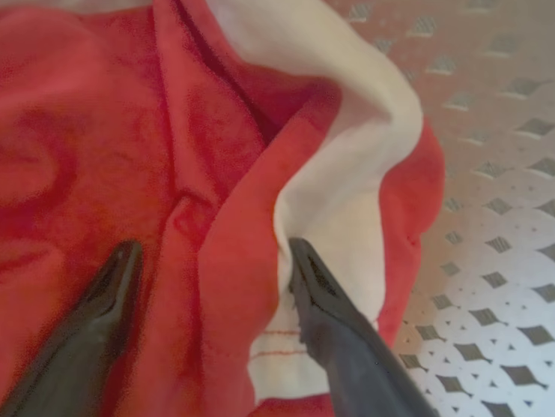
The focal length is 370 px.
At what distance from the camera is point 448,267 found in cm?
13.7

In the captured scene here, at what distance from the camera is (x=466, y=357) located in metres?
0.13

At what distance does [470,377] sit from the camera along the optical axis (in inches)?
4.93

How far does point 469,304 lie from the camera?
13.2 centimetres

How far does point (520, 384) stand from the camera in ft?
0.38

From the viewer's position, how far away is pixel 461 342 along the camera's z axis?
0.13 meters

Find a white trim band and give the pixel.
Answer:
(341, 133)
